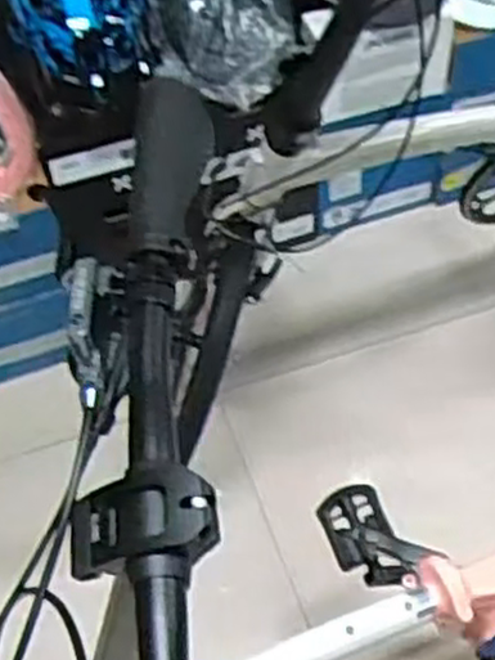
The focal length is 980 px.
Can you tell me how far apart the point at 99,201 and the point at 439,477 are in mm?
686

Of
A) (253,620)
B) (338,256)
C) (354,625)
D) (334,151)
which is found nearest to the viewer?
(354,625)

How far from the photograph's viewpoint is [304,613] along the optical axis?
143.8cm

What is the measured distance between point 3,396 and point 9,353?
10.2cm

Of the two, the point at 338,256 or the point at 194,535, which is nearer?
the point at 194,535

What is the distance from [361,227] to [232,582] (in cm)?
75.6

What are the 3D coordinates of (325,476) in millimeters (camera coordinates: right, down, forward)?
(126, 236, 1549)

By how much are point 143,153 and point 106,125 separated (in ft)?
3.049

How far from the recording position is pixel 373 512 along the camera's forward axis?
1085mm

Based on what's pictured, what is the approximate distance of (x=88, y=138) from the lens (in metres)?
1.515

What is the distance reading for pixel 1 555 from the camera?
1487 mm

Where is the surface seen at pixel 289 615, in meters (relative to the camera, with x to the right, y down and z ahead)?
(0.065, 0.431, 1.434)

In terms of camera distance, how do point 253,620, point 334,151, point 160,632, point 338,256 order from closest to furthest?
point 160,632, point 334,151, point 253,620, point 338,256

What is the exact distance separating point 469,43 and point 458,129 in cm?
42.9

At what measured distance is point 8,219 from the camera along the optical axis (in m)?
1.436

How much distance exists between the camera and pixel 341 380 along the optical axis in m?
1.670

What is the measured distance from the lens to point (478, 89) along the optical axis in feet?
5.644

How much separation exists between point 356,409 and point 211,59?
1.946 feet

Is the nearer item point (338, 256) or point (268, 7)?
point (268, 7)

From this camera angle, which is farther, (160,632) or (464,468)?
(464,468)

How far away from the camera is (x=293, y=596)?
1.441 meters

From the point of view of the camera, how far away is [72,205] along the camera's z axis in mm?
1579

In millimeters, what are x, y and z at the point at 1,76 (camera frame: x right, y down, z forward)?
(-362, -367, 1504)
